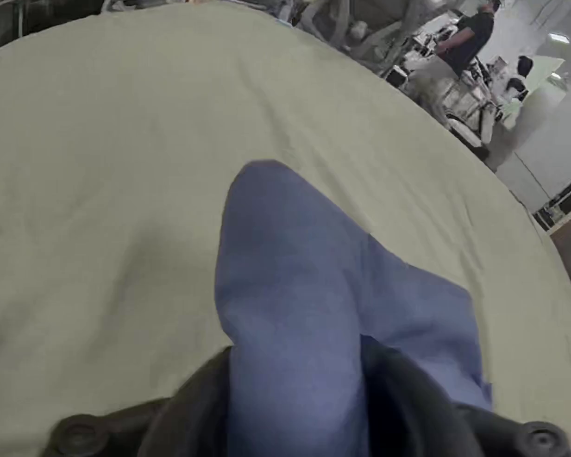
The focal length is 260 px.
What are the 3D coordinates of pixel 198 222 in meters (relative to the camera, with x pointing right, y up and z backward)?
(-0.061, 0.004, -0.180)

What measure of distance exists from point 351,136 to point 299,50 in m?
0.388

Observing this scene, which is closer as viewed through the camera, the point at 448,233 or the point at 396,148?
the point at 448,233

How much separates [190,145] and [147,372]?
0.186 m

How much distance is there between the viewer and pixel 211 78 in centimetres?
31.2

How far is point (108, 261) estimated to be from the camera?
13.4 cm

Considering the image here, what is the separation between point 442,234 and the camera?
333 mm

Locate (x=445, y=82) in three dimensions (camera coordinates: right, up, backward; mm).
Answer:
(2204, 2090, -2882)

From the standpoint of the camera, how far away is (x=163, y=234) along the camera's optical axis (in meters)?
0.162

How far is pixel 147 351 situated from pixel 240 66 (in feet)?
1.344

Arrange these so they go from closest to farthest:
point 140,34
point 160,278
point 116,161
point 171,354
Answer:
1. point 171,354
2. point 160,278
3. point 116,161
4. point 140,34

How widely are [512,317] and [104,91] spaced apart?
63.4cm

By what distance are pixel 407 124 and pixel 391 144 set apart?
0.225m

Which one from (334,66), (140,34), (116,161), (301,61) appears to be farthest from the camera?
(334,66)

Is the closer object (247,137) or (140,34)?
(247,137)

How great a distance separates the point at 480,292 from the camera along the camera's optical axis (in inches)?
11.53

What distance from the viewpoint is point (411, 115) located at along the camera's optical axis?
0.678 m

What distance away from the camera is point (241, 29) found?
52.1cm

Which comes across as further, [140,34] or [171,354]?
[140,34]

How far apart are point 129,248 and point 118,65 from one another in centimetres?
26.9

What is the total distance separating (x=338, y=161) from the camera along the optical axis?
0.314 m

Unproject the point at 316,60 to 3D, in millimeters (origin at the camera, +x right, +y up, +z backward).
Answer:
(68, 424, -577)

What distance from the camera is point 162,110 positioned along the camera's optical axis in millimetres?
235
